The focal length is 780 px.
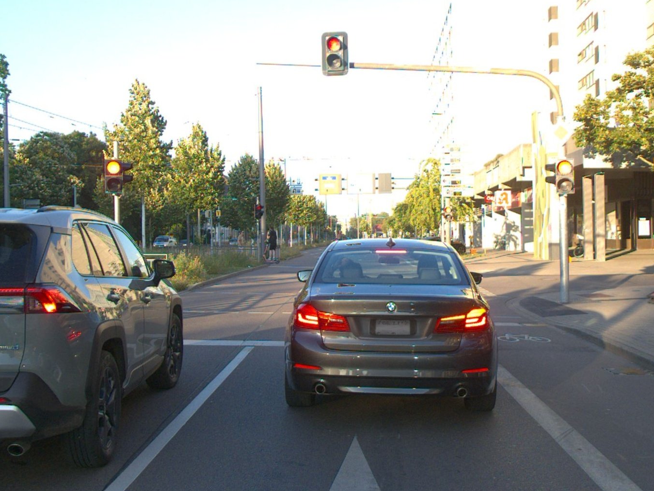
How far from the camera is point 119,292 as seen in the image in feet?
18.6

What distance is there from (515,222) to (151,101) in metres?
41.6

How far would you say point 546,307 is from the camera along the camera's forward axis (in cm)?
1658

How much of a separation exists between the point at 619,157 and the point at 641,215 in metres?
12.8

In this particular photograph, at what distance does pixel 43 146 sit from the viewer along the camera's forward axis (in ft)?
253

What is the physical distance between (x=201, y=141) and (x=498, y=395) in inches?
1231

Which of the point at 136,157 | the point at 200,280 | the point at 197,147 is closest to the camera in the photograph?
the point at 200,280

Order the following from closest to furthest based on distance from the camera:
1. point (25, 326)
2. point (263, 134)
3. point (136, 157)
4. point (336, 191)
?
1. point (25, 326)
2. point (136, 157)
3. point (263, 134)
4. point (336, 191)

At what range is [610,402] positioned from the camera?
7315 mm

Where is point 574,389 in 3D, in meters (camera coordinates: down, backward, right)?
(1.38, -7.85, 2.48)

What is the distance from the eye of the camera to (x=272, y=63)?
1851 cm

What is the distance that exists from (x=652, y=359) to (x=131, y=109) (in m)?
22.4

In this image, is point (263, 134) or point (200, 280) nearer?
point (200, 280)

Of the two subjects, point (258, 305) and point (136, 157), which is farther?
point (136, 157)

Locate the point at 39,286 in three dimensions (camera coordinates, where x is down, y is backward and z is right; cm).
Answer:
(22, -443, -162)

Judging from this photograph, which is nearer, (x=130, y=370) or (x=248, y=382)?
(x=130, y=370)

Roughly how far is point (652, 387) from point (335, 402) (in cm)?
357

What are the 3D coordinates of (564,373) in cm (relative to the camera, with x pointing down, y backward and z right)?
(138, -890, 270)

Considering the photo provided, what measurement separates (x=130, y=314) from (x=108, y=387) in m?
0.75

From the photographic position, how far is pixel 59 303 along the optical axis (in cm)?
448

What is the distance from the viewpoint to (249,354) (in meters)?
10.2

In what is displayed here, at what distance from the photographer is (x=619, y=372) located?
9.08m

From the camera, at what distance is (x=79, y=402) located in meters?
4.67
